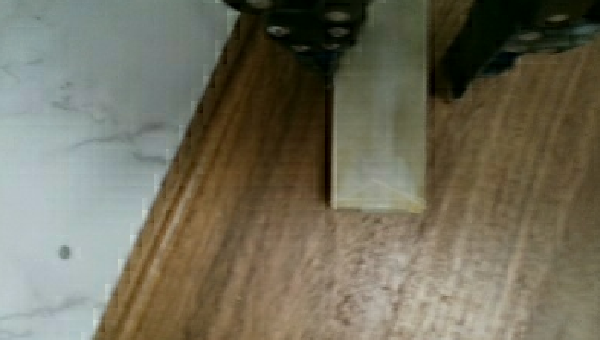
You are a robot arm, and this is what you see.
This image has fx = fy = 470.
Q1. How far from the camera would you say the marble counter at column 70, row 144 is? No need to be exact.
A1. 22 cm.

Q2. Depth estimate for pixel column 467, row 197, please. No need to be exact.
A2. 19 cm.

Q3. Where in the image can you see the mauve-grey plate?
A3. No mauve-grey plate in this image.

